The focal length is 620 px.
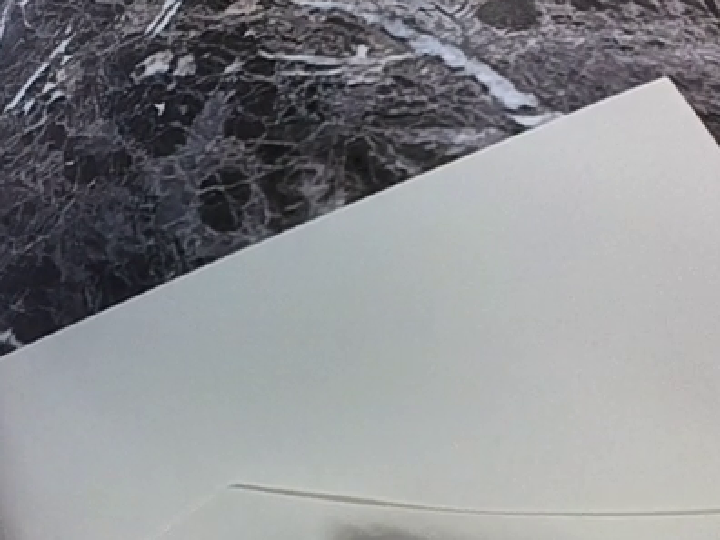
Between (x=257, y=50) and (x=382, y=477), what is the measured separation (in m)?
0.12

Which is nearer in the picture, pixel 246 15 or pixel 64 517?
pixel 64 517

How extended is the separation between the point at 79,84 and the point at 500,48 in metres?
0.15

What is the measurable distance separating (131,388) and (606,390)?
9.8 cm

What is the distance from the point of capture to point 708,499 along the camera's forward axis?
8.3 centimetres

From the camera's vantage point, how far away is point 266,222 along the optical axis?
0.14 metres

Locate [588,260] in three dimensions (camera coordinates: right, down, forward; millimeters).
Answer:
(41, -2, 107)

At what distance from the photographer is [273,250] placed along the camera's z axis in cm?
13.4

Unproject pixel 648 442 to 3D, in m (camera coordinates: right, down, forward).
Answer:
(0.046, 0.027, 0.090)

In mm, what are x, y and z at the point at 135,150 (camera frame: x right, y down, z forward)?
(-64, -34, 168)

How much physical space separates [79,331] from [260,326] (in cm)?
5.3

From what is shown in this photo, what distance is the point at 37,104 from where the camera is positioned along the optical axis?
204mm

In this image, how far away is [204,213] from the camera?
0.15m

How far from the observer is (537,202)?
11.6 cm

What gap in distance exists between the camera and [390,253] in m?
0.12

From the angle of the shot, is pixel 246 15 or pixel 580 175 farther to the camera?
pixel 246 15

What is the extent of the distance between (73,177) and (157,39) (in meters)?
0.06

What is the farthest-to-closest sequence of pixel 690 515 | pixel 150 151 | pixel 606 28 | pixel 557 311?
pixel 150 151
pixel 606 28
pixel 557 311
pixel 690 515

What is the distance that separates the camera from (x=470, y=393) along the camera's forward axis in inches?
4.11

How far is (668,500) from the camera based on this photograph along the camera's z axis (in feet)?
0.28

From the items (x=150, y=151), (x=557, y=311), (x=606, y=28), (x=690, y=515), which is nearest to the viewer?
(x=690, y=515)

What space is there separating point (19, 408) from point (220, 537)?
2.79 inches

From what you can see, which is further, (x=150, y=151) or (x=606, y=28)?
(x=150, y=151)
